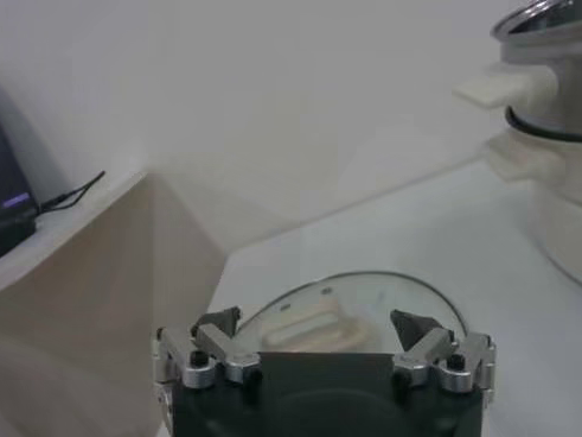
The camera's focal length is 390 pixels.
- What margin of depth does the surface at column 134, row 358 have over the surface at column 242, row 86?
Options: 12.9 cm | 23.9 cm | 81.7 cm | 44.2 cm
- 23.9 cm
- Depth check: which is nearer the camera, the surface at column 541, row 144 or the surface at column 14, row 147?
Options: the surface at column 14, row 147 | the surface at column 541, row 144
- the surface at column 541, row 144
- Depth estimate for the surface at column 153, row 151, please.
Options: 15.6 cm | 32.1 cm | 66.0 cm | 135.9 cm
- 66.0 cm
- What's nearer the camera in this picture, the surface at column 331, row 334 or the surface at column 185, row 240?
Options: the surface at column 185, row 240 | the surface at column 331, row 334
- the surface at column 331, row 334
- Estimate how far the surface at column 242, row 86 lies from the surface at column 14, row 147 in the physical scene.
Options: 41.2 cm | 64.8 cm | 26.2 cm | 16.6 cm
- 41.2 cm
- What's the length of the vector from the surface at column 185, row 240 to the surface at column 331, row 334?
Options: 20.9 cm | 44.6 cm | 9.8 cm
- 44.6 cm
